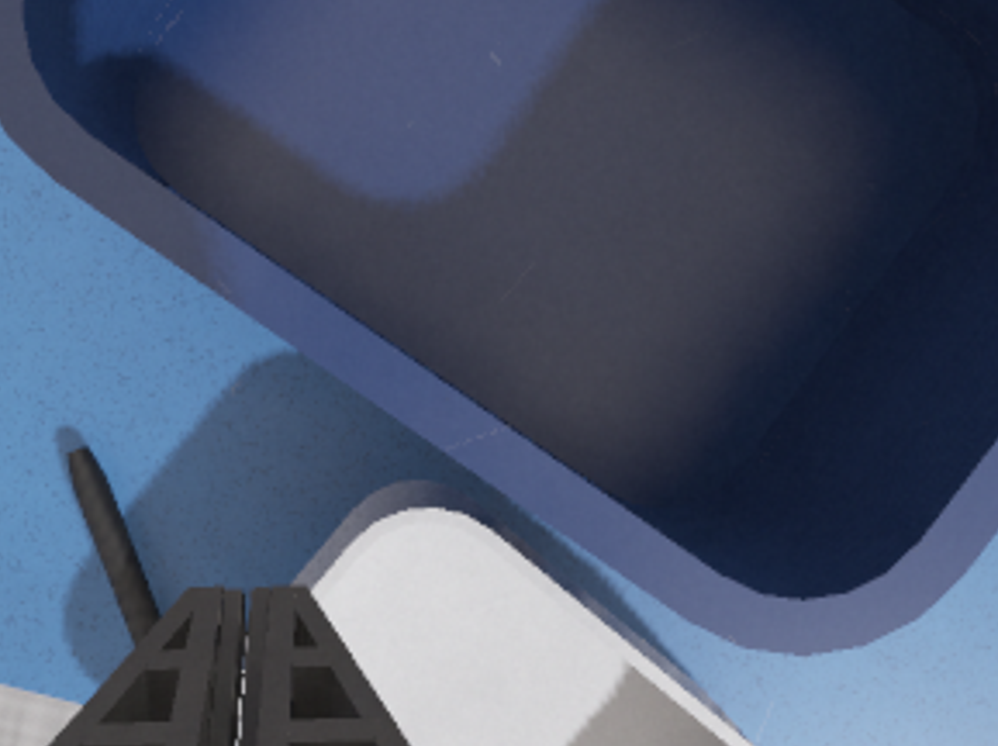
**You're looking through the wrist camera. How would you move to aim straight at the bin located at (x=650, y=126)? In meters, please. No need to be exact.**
right 0.07 m, then up 0.02 m

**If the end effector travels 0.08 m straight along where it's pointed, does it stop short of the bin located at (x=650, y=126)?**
yes

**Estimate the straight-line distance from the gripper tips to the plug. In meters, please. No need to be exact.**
0.10 m

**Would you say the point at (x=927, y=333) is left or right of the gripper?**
right

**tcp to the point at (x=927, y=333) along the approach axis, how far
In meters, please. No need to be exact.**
0.07 m

